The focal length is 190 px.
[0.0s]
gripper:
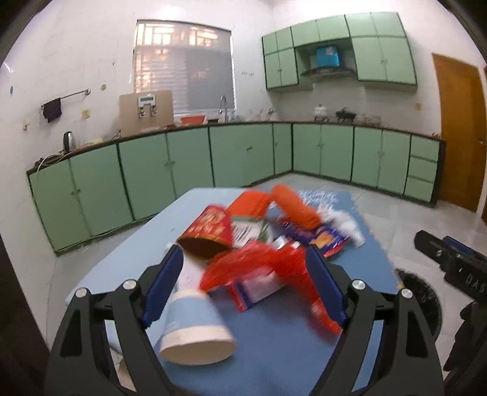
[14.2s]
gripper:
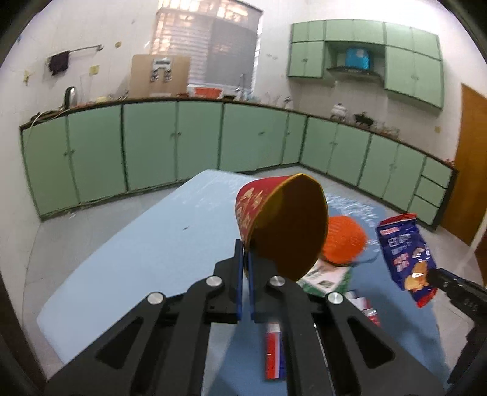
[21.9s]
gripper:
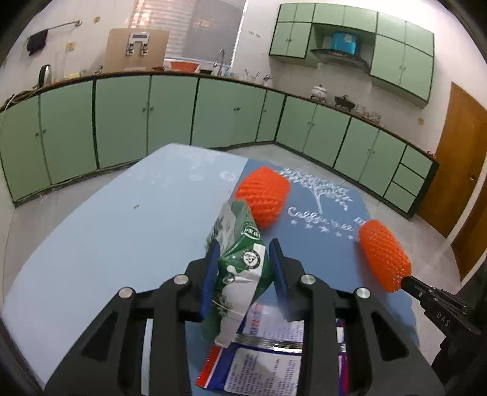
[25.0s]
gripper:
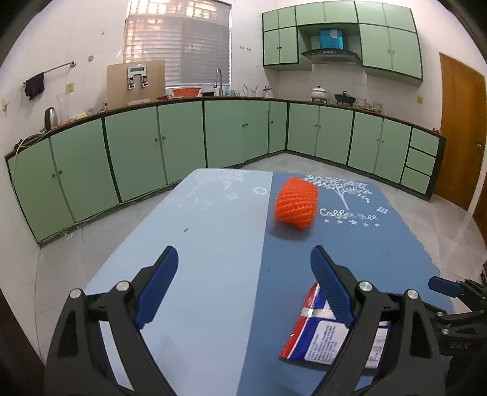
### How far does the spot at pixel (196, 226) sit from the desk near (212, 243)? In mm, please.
about 55 mm

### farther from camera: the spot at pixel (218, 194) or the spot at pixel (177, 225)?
the spot at pixel (218, 194)

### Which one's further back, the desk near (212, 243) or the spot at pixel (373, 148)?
the spot at pixel (373, 148)

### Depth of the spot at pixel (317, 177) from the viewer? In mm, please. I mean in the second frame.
about 2328 mm

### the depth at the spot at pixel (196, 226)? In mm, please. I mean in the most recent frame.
about 311 mm

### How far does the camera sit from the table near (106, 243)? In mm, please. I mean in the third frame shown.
about 183 mm

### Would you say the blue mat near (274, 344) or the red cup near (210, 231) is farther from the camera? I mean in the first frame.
the red cup

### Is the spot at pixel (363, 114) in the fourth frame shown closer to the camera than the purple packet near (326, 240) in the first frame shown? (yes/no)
no

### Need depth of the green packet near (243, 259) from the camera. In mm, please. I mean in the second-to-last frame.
about 98 mm

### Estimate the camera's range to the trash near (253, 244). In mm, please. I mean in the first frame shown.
about 217 mm

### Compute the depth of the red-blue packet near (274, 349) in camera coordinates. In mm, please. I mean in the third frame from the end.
about 136 mm

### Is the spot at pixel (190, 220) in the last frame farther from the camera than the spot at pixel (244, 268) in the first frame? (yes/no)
yes

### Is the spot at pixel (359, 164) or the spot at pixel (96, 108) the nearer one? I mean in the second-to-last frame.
the spot at pixel (96, 108)

